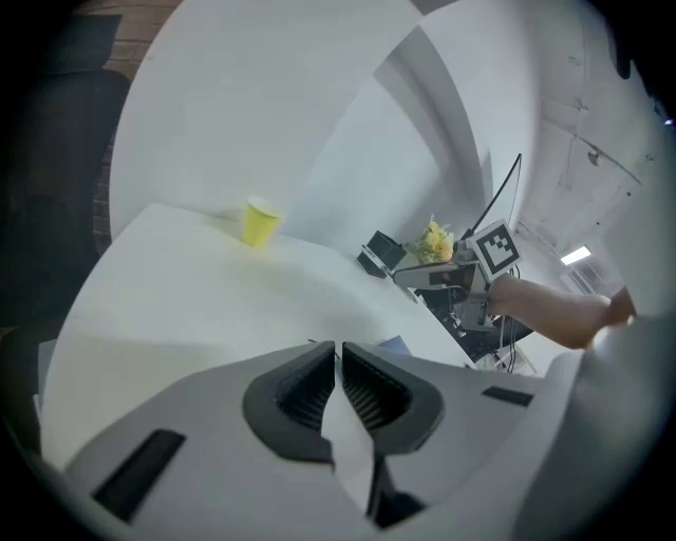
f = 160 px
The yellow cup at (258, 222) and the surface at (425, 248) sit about 44.0 cm from each other.
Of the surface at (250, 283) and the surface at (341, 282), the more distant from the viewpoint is the surface at (341, 282).
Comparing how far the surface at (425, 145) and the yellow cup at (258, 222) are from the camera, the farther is the surface at (425, 145).
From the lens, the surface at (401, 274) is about 24.3 cm away.
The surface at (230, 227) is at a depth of 28.5 cm.
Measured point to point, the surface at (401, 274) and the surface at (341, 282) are 15.4 cm apart.
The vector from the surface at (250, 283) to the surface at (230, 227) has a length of 15.8 cm.
